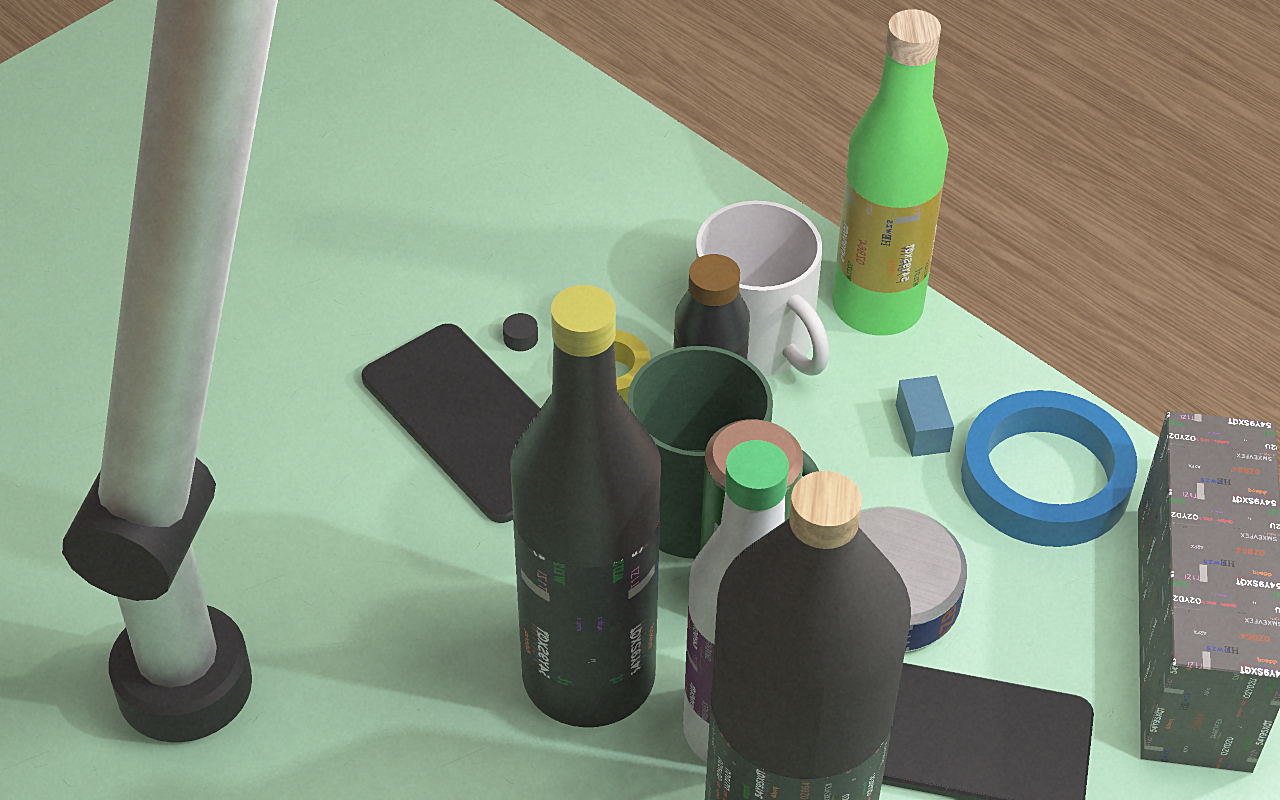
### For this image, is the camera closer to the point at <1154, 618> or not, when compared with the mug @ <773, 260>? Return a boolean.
true

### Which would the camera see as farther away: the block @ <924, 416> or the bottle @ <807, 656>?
the block

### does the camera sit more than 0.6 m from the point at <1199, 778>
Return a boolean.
true

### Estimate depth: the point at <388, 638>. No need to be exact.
approx. 1.3 m

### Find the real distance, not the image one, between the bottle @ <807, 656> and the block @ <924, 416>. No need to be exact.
approx. 0.4 m

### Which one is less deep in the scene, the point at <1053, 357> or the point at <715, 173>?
the point at <715, 173>

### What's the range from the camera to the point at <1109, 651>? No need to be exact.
approx. 1.3 m

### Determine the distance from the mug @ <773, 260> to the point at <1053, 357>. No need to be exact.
approx. 1.0 m

